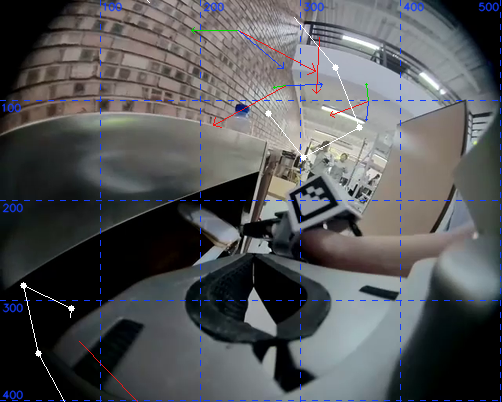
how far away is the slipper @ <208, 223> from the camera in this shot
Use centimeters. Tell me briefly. Around 37.4 centimeters.
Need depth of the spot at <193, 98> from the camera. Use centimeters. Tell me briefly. It's about 48.7 centimeters away.
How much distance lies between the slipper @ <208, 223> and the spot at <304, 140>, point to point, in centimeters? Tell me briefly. The distance is about 537.6 centimeters.
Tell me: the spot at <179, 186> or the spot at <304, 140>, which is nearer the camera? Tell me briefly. It looks like the spot at <179, 186> is nearer.
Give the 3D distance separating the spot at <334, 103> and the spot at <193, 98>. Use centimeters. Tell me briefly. Around 392.1 centimeters, point to point.
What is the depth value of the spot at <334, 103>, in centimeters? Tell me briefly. Approximately 239.7 centimeters.
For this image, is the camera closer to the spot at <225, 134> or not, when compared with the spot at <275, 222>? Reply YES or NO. YES
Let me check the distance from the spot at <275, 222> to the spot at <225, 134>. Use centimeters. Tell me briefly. Around 14.2 centimeters.
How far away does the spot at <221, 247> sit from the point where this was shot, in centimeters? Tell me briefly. The depth is 33.8 centimeters.
